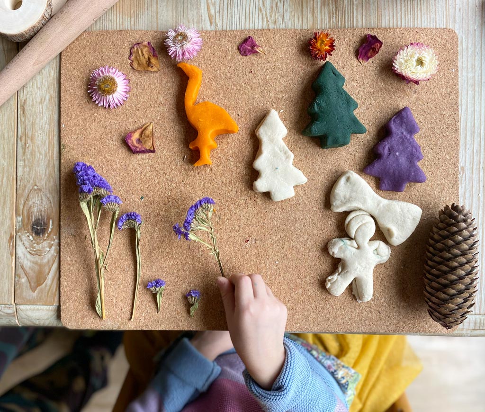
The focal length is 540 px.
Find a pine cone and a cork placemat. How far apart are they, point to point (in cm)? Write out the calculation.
Pine cone: pixel (451, 267), depth ≈ 50.8 cm
Cork placemat: pixel (232, 180), depth ≈ 55.2 cm
Offset in the image plane ≈ 22.5 cm
Depth offset = 55.2 − 50.8 = 4.4 cm
Distance = √(offset in the image plane² + depth offset²) = √(22.5² + 4.4²) = 22.9 cm
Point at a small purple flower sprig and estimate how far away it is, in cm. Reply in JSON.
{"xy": [93, 212], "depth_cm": 54.7}
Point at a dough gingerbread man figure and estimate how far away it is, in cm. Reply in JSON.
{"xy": [357, 256], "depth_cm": 53.8}
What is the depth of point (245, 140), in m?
0.553
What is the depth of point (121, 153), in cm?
55.3
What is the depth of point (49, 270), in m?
0.556
